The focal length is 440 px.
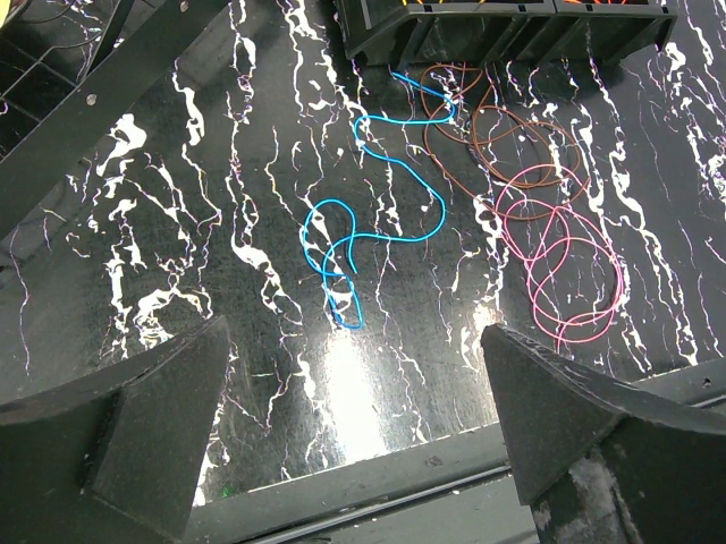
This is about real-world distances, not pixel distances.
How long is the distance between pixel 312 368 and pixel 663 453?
0.301 m

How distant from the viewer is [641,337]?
42.9 centimetres

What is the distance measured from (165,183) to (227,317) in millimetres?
119

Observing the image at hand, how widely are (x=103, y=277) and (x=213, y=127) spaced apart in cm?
14.9

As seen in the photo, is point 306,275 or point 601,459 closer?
point 601,459

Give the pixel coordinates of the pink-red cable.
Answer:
[545,241]

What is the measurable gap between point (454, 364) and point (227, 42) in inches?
13.56

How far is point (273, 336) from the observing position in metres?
0.346

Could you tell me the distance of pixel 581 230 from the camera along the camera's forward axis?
0.437 meters

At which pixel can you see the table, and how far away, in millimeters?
(170, 227), 344 millimeters

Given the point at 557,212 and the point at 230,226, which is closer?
the point at 230,226

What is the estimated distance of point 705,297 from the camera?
458 mm

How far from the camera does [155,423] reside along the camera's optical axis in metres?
0.092

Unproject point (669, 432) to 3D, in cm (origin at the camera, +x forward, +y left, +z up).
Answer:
(6.3, -4.4, -2.2)

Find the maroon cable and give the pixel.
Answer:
[533,173]

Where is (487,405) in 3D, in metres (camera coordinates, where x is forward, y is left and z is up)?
(0.377, -0.105, -0.110)

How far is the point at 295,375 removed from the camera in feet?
1.129

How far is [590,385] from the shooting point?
9.1 cm

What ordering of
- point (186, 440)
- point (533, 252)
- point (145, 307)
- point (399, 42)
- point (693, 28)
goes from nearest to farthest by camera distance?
point (186, 440), point (145, 307), point (399, 42), point (533, 252), point (693, 28)

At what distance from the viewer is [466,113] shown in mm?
432
